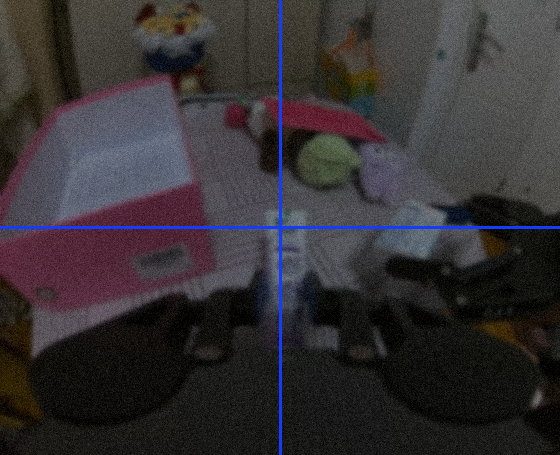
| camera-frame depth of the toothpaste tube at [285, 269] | 16 centimetres |
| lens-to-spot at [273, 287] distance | 15 centimetres |
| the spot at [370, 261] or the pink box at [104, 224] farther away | the spot at [370, 261] |
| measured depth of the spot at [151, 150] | 36 centimetres |
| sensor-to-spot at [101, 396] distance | 4 centimetres |
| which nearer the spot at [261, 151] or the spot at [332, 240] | the spot at [332, 240] |
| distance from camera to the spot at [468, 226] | 30 centimetres |
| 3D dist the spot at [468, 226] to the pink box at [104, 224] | 41 centimetres |
